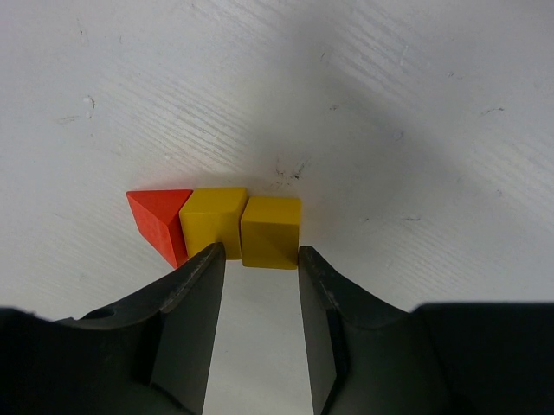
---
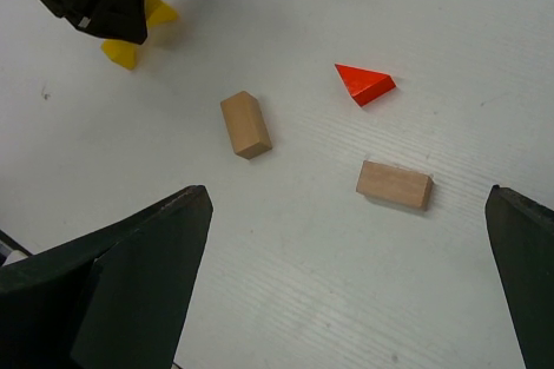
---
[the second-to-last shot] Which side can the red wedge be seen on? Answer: Left
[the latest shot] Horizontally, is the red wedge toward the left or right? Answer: Right
